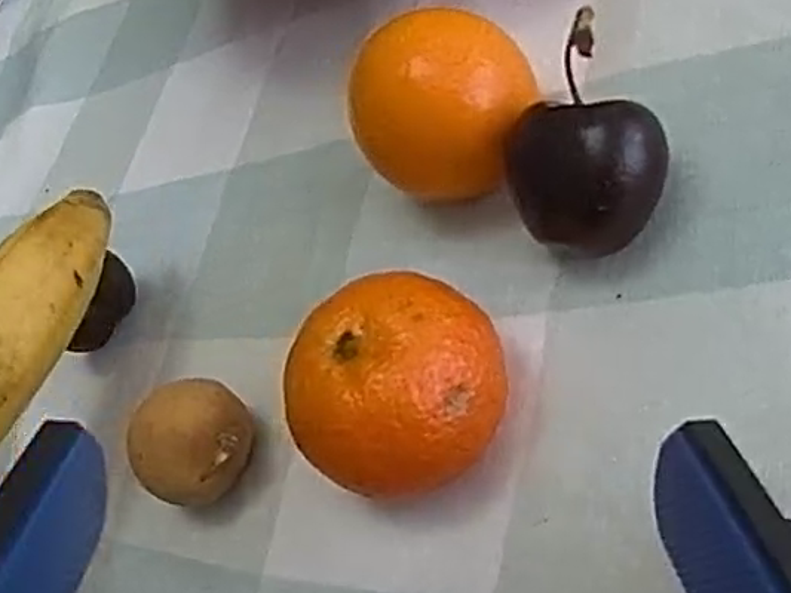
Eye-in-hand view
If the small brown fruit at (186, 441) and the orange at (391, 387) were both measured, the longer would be the orange.
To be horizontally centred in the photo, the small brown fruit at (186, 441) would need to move right.
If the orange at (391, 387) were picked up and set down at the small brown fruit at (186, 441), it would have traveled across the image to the left.
